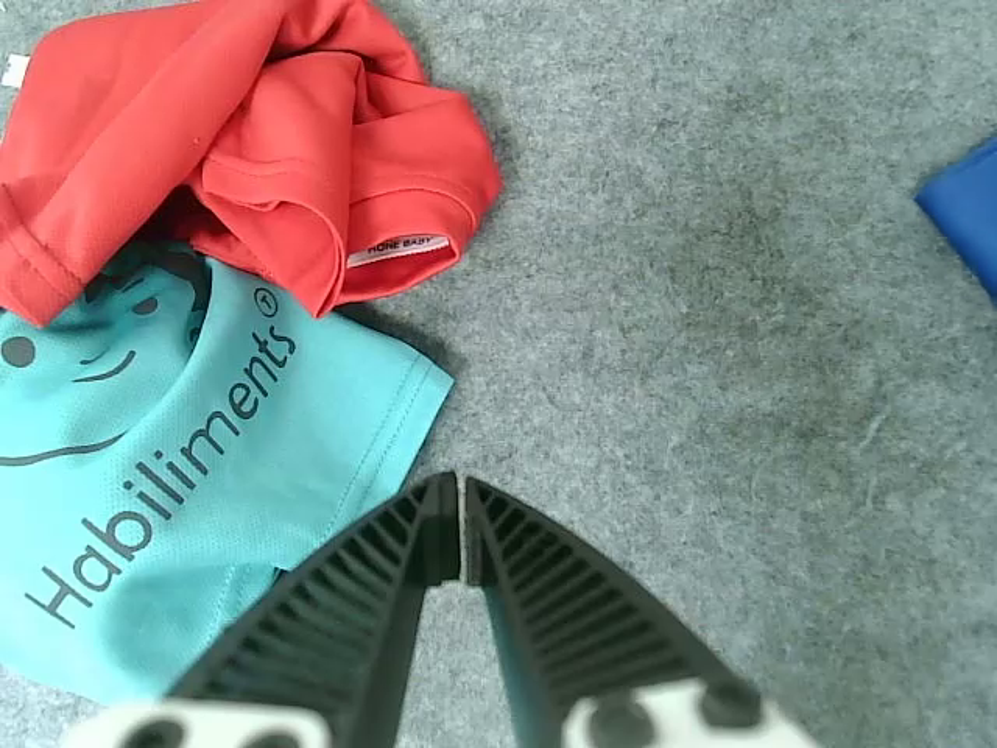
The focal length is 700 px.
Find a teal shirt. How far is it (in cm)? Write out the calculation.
Location: (198, 429)
Endpoints: (70, 691), (258, 278)
Apparent size = √((258 - 70)² + (691 - 278)²) = 454 px
True size ≈ 15.5 cm
Depth = focal length × true size / apparent size = 700 × 15.5 / 454 = 23.9 cm
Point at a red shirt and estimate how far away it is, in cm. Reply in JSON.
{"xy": [274, 133], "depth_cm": 23.8}
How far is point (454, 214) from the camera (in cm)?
24.1
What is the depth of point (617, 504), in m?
0.279
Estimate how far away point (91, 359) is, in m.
0.233
